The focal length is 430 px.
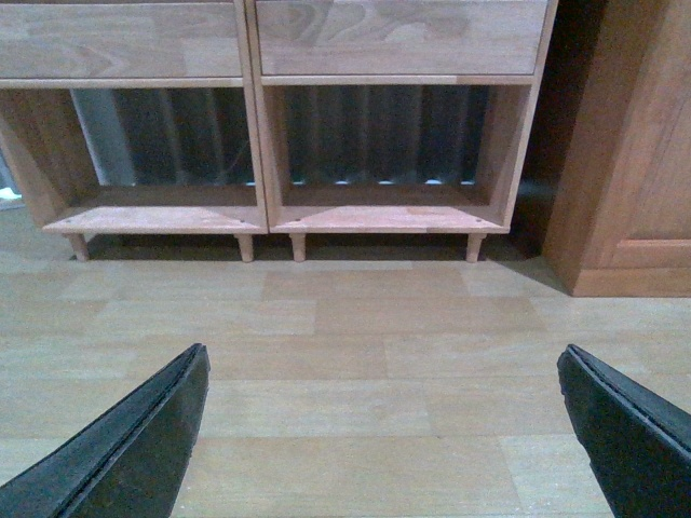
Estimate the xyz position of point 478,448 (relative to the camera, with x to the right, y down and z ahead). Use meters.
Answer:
(0.209, 0.289, 0.670)

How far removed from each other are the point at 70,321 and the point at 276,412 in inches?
20.30

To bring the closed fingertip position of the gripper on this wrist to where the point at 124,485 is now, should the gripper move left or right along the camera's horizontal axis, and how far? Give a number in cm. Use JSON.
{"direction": "left", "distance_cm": 4.4}

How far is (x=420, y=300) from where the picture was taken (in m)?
0.97

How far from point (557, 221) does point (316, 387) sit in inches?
27.44

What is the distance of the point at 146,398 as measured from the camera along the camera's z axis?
7.8cm

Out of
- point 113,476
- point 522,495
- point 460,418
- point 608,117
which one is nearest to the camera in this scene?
point 113,476

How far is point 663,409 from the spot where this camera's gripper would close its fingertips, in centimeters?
5.5

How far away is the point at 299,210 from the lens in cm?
116.7

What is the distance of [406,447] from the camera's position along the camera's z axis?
676 millimetres

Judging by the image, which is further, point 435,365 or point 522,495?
point 435,365

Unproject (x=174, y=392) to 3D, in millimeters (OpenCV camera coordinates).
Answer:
(-33, 25, 82)

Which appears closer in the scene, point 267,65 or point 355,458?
point 355,458

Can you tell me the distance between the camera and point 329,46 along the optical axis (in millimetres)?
870

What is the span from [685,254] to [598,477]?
1.09 meters

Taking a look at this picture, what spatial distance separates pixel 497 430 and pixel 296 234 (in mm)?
649

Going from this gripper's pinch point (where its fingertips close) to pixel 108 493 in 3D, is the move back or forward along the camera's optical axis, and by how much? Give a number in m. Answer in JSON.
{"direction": "back", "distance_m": 0.035}

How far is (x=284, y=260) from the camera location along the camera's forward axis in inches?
43.51

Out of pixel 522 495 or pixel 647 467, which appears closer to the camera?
pixel 647 467

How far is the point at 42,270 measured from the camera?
3.430 ft

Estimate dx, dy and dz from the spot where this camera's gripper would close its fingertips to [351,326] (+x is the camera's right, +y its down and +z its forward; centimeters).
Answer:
(0.5, 10.8, 80.3)

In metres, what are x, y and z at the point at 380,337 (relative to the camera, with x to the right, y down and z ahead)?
(0.072, 0.150, 0.880)

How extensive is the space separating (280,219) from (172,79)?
0.41 meters

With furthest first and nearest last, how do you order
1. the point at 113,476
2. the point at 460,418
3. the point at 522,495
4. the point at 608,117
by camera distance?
the point at 608,117 > the point at 460,418 > the point at 522,495 > the point at 113,476

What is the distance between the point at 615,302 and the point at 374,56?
29.61 inches

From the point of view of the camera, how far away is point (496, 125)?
43.14 inches

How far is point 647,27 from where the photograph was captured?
76.2cm
